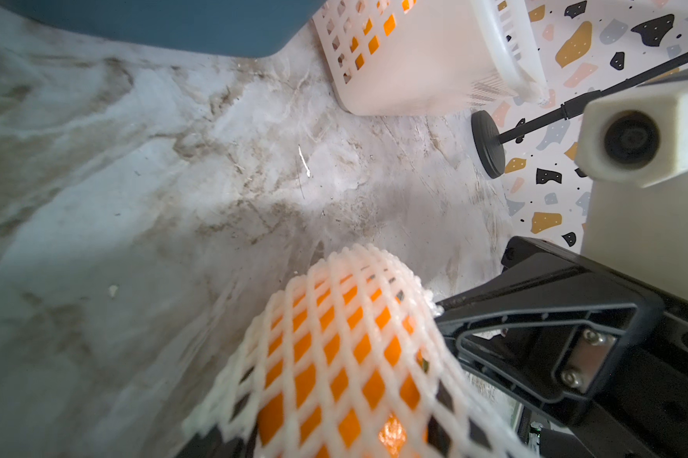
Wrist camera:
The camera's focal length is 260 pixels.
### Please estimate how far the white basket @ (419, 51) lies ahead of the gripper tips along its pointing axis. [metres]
0.092

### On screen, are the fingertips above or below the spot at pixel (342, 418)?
above

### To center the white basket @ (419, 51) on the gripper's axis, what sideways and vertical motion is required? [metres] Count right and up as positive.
(0.040, 0.105)

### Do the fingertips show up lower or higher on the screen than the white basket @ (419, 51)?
lower

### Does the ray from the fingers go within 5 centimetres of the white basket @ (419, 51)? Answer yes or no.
no

